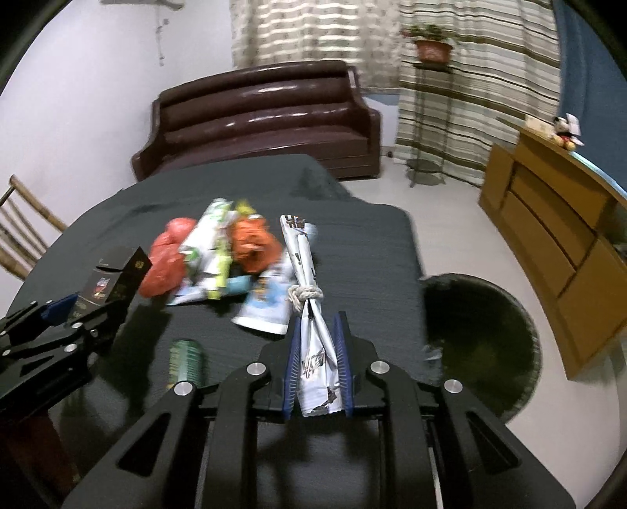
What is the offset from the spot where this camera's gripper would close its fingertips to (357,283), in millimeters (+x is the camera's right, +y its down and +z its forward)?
(32, -20, 67)

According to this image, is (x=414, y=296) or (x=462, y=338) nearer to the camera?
(x=414, y=296)

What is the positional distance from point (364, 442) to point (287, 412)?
0.079 metres

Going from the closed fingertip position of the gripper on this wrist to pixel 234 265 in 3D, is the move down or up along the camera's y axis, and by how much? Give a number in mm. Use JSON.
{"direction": "up", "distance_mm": 35}

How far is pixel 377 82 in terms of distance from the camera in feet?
5.329

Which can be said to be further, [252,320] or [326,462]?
[252,320]

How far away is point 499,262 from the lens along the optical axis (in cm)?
99.4

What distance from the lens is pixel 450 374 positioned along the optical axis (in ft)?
1.051

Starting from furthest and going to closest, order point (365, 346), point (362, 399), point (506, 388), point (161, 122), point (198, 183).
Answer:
point (161, 122)
point (198, 183)
point (506, 388)
point (365, 346)
point (362, 399)

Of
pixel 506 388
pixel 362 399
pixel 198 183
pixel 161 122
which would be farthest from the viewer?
pixel 161 122

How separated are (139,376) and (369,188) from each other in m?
1.664

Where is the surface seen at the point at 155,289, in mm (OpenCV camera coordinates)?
(-143, 23, 177)

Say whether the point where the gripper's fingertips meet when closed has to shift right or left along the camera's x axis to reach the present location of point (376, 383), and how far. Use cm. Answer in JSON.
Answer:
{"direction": "right", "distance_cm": 1.8}

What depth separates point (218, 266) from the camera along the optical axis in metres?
0.179

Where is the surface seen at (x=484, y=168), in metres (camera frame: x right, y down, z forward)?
(1.341, -0.760, 1.481)

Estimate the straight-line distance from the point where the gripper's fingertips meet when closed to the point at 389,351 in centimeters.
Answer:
5.6

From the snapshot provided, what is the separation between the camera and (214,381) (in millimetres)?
137

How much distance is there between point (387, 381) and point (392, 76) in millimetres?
2299

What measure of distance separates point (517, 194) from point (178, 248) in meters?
1.451

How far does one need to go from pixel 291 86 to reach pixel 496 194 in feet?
5.767

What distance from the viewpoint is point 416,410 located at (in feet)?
0.177

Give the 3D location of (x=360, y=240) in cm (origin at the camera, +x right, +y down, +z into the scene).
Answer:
(4.3, -2.3, 23.6)

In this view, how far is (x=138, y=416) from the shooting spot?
109mm

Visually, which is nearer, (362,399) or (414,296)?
(362,399)

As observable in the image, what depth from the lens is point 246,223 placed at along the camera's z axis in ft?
0.680

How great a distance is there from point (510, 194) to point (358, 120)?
1197 mm

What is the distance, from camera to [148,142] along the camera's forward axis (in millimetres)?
1420
